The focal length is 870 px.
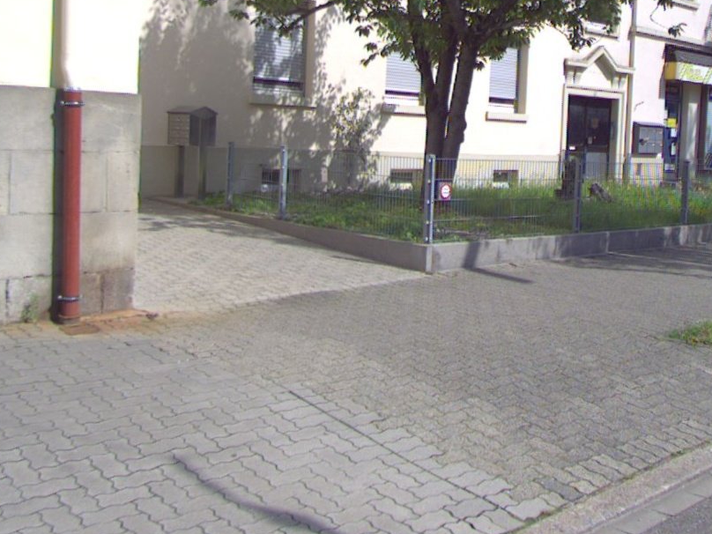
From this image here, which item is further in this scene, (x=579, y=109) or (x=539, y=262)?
(x=579, y=109)

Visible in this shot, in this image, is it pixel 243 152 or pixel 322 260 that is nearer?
pixel 322 260

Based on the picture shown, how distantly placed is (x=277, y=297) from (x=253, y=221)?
3.74 meters

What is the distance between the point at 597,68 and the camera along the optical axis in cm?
1994

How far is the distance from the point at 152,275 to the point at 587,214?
594 centimetres

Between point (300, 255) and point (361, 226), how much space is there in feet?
3.76

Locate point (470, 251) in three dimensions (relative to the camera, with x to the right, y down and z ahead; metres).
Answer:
(1.20, -0.16, 9.05)

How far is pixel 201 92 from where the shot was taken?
531 inches

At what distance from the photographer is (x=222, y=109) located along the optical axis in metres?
13.8

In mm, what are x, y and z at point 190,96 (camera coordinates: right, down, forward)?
(-2521, -2511, 13395)

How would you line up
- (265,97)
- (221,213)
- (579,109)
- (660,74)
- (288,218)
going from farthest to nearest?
(660,74), (579,109), (265,97), (221,213), (288,218)

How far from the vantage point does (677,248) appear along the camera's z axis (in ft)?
36.9

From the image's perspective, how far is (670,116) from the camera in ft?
73.7

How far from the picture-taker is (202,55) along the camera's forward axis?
13398 millimetres

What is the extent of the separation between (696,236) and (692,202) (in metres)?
1.47

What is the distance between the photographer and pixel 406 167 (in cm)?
1664

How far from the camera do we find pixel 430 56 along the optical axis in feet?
37.6

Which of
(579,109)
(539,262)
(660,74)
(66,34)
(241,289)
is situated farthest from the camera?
(660,74)

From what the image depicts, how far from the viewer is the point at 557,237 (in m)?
9.94

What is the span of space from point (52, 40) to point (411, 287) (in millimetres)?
3595

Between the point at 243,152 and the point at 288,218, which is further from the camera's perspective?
the point at 243,152

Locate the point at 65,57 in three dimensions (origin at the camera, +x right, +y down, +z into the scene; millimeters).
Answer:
(-1975, -1377, 6003)

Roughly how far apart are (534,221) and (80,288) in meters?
6.62
